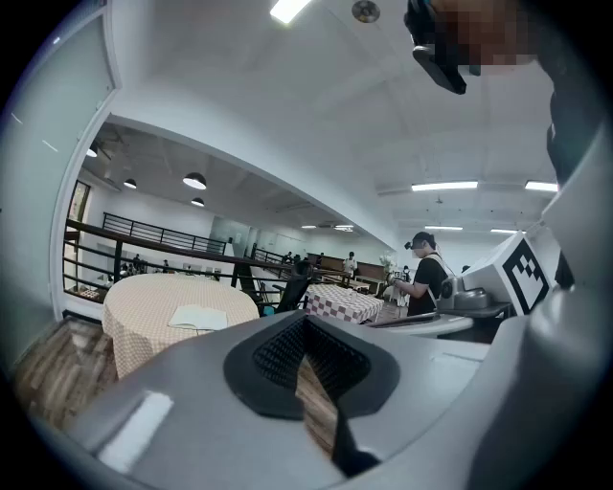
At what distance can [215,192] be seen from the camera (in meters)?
6.490

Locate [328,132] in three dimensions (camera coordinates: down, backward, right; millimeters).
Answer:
(-2399, -2655, 487)

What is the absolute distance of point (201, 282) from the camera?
115.3cm

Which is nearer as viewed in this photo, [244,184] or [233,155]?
[233,155]

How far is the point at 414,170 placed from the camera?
296.4 cm

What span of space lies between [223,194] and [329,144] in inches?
245.35

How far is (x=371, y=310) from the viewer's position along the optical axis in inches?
66.59

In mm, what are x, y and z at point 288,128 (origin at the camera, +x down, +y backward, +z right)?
(-1989, -2108, -288)

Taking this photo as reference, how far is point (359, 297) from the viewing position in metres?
2.074

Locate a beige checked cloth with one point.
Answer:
(145, 305)

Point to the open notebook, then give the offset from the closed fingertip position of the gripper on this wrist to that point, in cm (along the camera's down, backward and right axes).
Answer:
(196, 317), offset (35.5, -52.5, -60.6)

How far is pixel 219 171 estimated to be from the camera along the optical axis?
519.8cm

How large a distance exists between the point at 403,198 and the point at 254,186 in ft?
20.046

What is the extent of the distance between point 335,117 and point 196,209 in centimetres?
749.9

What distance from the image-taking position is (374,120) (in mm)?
2070

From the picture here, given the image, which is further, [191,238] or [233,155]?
[191,238]

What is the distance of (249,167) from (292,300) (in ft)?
5.937

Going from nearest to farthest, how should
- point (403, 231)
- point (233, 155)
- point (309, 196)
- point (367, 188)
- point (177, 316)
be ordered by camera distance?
point (177, 316) → point (233, 155) → point (309, 196) → point (367, 188) → point (403, 231)

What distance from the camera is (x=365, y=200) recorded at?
387.1 cm
